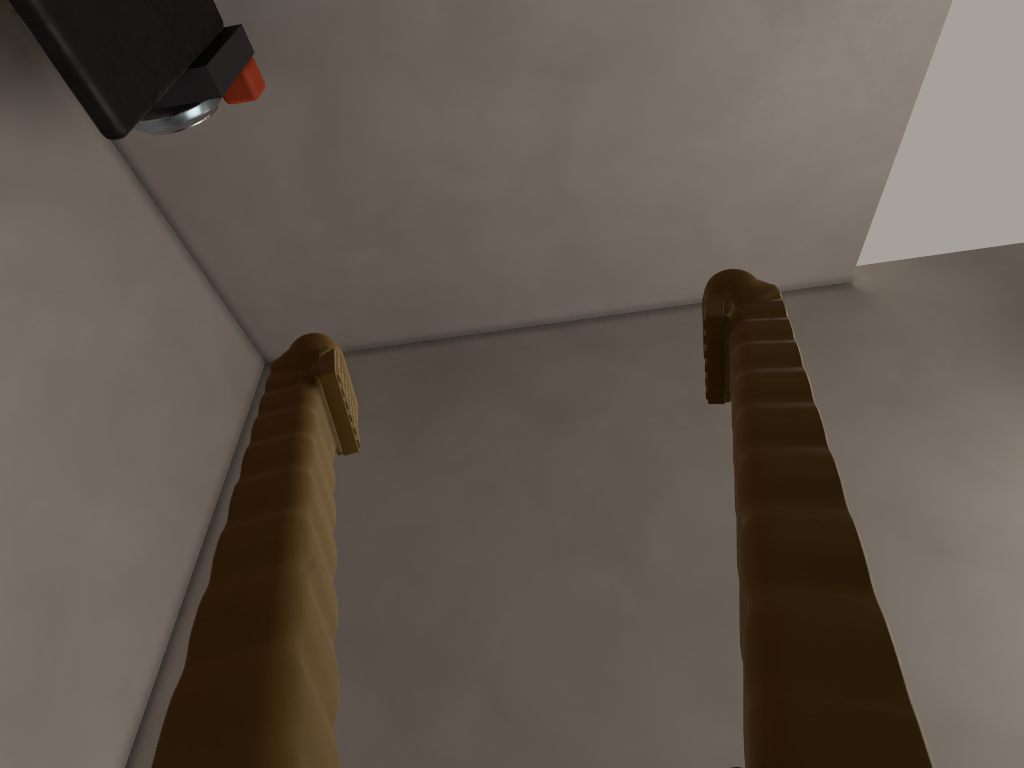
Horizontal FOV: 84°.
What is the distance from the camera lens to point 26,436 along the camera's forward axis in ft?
3.94

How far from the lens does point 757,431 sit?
121mm

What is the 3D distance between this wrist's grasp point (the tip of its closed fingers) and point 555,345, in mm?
1809

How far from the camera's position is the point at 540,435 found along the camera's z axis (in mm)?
1783

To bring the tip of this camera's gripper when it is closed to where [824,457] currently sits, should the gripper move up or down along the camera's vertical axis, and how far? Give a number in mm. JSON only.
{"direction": "down", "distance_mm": 28}

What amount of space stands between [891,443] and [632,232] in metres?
0.96

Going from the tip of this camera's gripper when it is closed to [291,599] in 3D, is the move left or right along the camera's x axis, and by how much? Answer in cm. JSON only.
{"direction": "left", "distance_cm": 4.2}

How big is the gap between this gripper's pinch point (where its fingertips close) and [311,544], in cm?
13.4

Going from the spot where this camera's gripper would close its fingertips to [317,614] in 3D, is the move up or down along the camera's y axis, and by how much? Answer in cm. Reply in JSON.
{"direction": "down", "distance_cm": 5.7}

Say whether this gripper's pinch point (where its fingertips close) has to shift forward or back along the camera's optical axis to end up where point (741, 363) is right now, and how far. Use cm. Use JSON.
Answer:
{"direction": "back", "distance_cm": 7.7}

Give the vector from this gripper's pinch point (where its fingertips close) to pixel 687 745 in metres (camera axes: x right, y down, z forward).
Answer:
(0.364, 0.772, 0.967)

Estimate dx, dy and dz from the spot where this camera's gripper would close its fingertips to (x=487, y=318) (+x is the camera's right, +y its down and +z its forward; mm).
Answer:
(-93, -224, 1847)

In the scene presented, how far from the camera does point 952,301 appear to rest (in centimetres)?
188.5

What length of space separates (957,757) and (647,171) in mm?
1538

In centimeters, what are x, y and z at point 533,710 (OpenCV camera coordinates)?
(4.8, 73.4, 128.6)

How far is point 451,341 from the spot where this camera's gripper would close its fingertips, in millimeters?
1914

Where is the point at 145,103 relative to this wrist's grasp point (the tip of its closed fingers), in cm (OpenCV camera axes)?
(-62.5, -46.0, 73.5)

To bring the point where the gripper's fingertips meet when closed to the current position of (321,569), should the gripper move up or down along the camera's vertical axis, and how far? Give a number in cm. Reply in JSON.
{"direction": "down", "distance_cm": 5.3}

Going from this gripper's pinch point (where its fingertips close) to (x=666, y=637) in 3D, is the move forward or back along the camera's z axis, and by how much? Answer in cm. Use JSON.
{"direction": "forward", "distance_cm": 111.1}

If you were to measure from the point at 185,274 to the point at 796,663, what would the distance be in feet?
6.76
